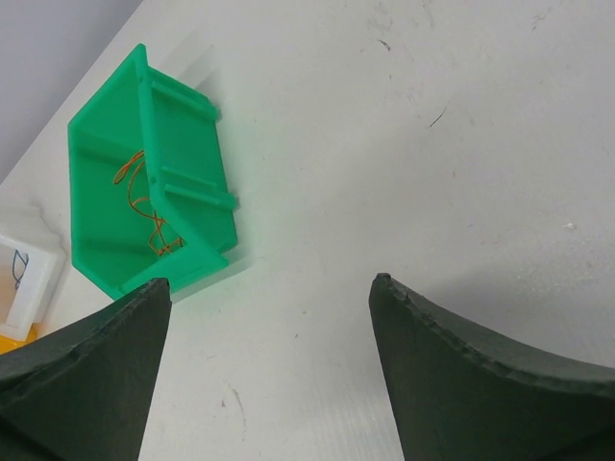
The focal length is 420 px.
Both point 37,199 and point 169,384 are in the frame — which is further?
point 37,199

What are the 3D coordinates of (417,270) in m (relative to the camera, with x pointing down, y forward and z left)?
(0.023, 0.243, -0.062)

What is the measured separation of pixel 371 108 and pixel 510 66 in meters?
0.082

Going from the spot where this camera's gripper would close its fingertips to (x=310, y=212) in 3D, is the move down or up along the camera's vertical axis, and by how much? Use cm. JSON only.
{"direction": "up", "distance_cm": 3.2}

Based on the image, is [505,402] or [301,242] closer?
[505,402]

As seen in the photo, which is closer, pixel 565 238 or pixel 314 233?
pixel 565 238

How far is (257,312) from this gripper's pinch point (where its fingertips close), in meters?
0.166

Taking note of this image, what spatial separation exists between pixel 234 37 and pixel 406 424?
1.176ft

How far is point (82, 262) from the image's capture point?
1.050 feet

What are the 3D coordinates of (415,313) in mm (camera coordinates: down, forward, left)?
(21, 106, -27)

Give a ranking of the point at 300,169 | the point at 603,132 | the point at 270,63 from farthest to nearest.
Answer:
the point at 270,63 > the point at 300,169 > the point at 603,132

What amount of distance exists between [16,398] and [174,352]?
1.041 feet

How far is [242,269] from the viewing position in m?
0.323

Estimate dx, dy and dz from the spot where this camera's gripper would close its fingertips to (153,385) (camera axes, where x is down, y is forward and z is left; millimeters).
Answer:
(29, -25, 34)

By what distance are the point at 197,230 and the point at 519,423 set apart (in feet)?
0.802

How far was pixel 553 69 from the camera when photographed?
220mm

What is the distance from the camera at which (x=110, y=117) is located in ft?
1.178

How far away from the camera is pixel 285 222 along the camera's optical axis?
1.000 feet

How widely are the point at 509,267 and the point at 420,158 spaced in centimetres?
7.9

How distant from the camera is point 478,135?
23.6cm

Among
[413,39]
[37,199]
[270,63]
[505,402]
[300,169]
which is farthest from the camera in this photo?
[37,199]

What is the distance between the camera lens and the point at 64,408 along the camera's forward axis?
0.070 m

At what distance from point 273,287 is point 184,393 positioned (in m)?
0.129

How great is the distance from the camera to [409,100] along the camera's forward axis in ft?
0.863

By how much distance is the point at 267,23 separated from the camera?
352 mm

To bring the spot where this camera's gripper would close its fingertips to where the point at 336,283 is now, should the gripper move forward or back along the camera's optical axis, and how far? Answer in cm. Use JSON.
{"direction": "forward", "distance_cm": 12.3}

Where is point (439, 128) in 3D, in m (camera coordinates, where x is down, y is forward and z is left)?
(-0.060, 0.249, -0.076)
